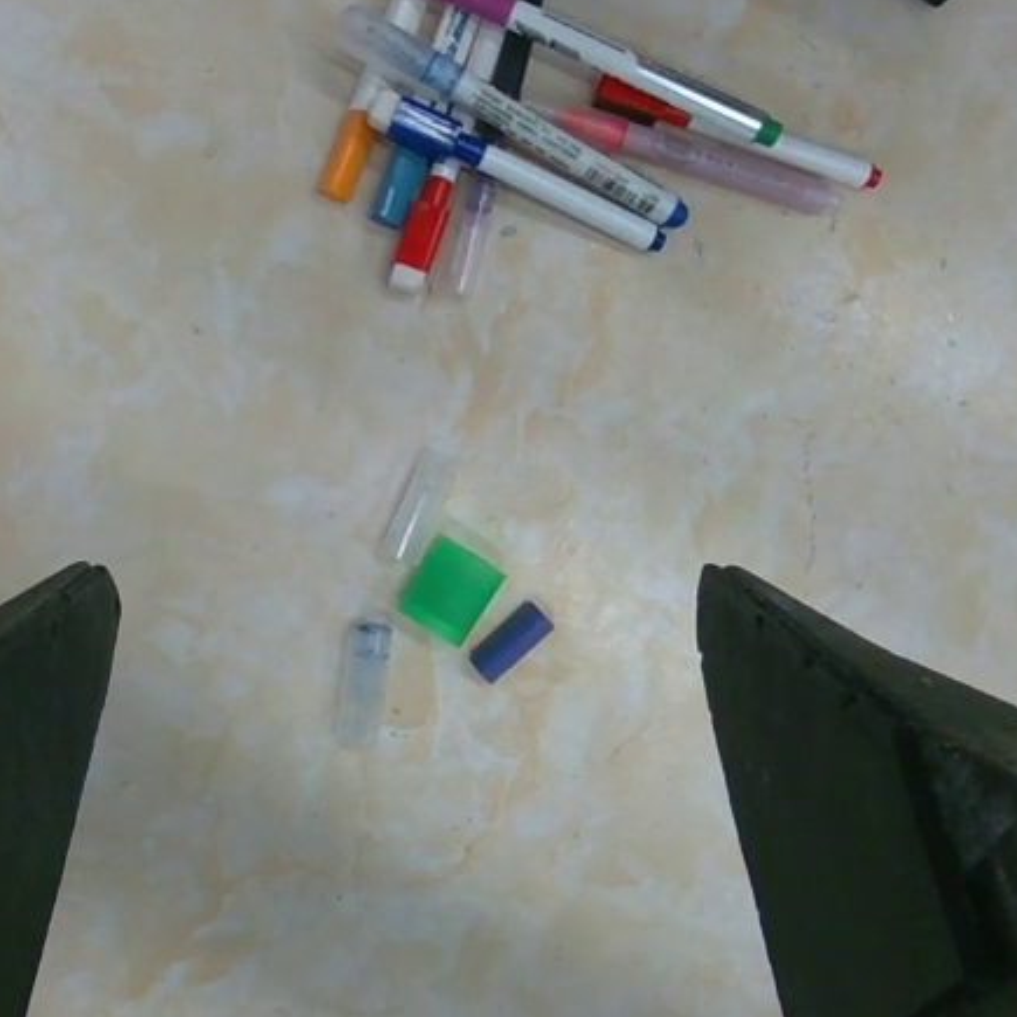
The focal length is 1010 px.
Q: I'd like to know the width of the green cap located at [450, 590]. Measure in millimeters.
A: about 26 mm
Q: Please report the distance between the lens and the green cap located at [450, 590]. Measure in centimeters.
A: about 34.3 cm
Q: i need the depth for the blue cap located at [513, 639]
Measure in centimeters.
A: about 34.9 cm
